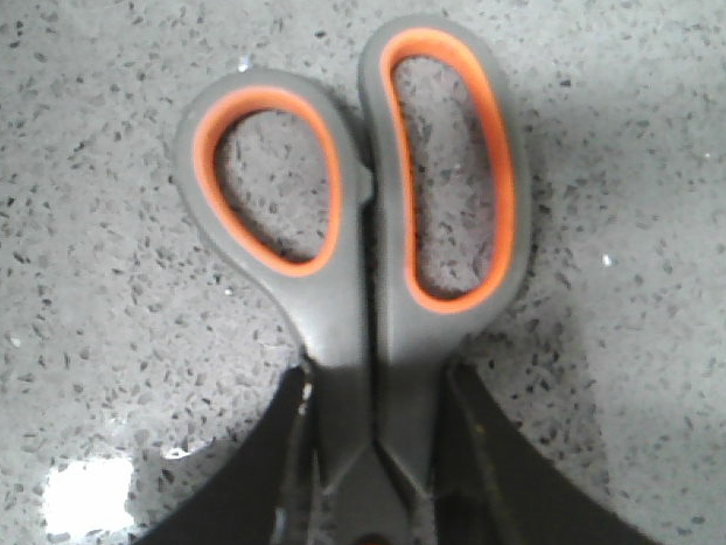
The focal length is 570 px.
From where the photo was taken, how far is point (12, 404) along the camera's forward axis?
12.8 cm

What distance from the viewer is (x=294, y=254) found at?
0.420 ft

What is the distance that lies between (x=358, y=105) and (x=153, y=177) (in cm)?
5.0

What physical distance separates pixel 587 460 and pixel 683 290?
45mm

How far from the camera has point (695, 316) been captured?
0.131m

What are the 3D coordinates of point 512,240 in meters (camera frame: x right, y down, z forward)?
(0.032, -0.007, 0.121)

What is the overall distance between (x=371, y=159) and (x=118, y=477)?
89 mm

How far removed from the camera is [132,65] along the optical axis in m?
0.135

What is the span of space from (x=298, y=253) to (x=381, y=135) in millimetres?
32

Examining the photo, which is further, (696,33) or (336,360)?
(696,33)

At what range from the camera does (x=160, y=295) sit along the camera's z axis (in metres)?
0.130

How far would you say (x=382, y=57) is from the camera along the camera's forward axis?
125 millimetres

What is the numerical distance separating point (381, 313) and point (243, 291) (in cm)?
3.2

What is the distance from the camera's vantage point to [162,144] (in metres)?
0.133

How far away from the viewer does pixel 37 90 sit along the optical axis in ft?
0.441

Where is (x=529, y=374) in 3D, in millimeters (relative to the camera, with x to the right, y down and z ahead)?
(37, 23, 129)

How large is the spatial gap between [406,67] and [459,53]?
0.014 meters

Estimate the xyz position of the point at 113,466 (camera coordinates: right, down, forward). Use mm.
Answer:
(-54, 42, 127)

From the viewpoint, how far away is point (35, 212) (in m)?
0.132
